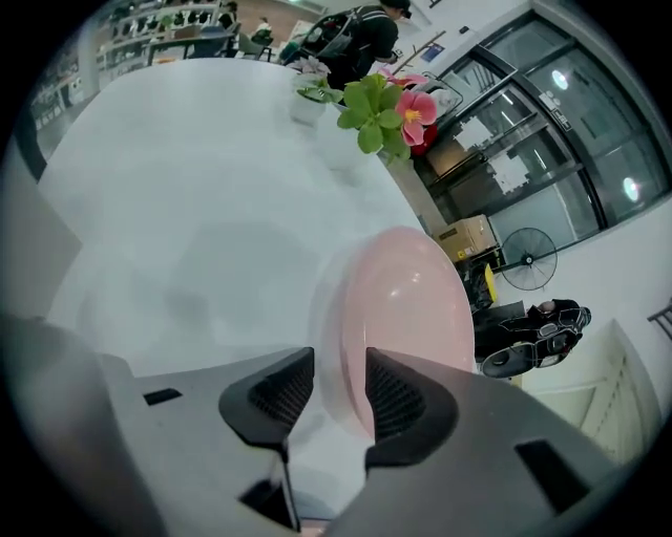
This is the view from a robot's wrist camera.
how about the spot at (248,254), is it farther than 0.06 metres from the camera yes
